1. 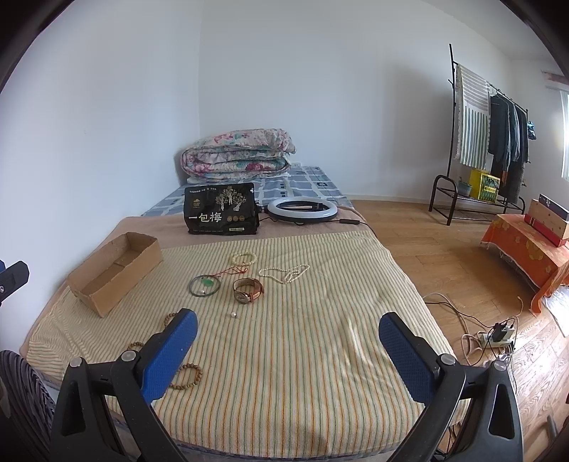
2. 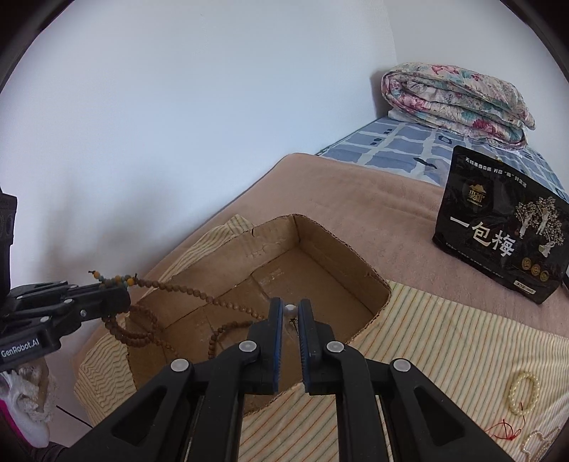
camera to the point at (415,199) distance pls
35.2 cm
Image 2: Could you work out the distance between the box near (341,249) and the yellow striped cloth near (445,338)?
16.0 cm
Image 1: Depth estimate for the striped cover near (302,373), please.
27.8 cm
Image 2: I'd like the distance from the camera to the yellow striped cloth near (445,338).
18.0 cm
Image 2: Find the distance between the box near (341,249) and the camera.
22.8 cm
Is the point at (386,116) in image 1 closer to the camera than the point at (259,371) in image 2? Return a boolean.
false
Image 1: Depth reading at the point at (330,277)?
46.9 cm
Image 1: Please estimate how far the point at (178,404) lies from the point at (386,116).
219.7 cm
